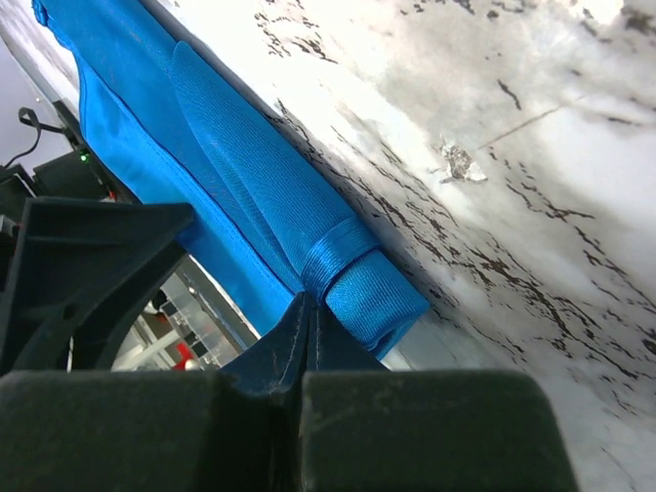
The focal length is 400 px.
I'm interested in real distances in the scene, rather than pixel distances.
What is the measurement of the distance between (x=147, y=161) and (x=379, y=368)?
21.3 centimetres

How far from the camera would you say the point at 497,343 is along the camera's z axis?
90mm

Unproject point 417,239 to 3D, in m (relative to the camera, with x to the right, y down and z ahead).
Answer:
(0.020, -0.002, 0.092)

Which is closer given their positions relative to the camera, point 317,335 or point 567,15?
point 567,15

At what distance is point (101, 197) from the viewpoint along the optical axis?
0.466 meters

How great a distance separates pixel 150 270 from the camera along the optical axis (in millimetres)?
244

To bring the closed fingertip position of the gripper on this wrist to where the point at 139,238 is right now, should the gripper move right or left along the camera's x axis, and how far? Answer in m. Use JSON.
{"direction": "left", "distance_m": 0.097}

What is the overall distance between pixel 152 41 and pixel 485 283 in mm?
136

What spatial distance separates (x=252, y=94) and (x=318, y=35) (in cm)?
3.9

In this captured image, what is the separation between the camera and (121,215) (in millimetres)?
218

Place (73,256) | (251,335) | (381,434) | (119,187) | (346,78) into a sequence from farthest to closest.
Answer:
(119,187)
(251,335)
(73,256)
(346,78)
(381,434)

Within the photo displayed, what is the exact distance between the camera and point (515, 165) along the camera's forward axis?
6.2cm

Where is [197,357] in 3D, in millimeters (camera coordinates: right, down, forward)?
(-284, 232, 852)

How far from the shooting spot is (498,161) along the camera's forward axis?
0.064 meters

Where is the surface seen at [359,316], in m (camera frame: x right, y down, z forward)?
(0.007, 0.017, 0.101)

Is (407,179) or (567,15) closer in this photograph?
(567,15)

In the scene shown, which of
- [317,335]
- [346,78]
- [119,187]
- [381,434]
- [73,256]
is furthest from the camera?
[119,187]

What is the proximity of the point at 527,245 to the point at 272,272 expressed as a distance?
121mm

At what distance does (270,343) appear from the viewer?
0.310 ft

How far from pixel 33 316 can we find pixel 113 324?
0.165 feet

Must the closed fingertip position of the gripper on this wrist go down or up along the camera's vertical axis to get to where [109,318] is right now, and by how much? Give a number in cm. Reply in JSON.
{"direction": "down", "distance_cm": 2.2}

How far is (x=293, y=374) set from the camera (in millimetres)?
76

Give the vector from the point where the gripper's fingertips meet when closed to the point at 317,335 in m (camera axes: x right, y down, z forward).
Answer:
(0.003, 0.002, -0.049)

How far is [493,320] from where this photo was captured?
8.7 centimetres

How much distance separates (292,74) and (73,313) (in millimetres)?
172

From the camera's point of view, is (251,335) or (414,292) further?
(251,335)

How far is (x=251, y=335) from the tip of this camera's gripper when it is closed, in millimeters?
229
